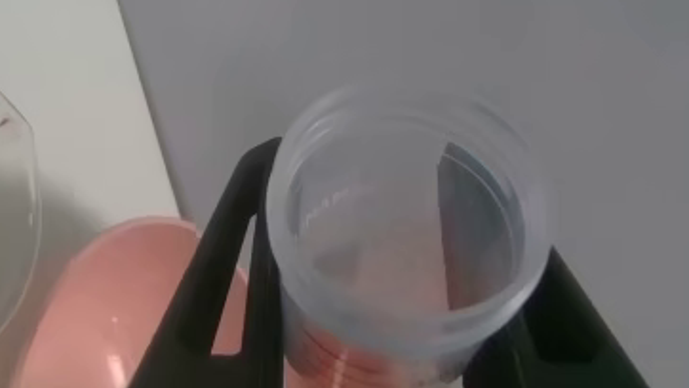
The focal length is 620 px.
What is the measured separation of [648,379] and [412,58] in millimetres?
191

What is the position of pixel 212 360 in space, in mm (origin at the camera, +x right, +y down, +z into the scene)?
(-17, 21, 77)

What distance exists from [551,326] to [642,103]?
21.5 centimetres

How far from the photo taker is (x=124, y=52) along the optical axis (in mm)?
343

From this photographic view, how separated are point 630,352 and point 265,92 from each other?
0.730 ft

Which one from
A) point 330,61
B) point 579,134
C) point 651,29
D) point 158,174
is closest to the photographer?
point 651,29

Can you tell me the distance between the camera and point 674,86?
26.5 cm

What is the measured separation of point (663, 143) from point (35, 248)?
0.909ft

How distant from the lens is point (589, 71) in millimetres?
274

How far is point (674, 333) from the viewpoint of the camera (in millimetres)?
291

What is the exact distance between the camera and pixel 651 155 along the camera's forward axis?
27.4cm

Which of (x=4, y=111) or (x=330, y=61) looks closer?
(x=4, y=111)

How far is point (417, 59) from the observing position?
0.297 m

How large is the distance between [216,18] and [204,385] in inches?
11.16

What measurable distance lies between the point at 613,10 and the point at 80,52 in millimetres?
254

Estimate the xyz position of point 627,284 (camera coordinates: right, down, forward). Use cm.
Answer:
(13.1, 4.2, 29.3)

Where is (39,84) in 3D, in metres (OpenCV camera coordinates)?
(-0.144, -0.052, 0.283)

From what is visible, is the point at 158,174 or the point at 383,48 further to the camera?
the point at 158,174

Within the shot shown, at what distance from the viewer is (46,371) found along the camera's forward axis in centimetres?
24.6

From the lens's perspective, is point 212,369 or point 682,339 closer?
point 212,369

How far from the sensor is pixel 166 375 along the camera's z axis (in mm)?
75

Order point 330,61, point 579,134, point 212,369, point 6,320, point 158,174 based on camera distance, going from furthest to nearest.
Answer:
point 158,174, point 330,61, point 579,134, point 6,320, point 212,369

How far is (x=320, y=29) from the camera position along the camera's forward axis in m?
0.309
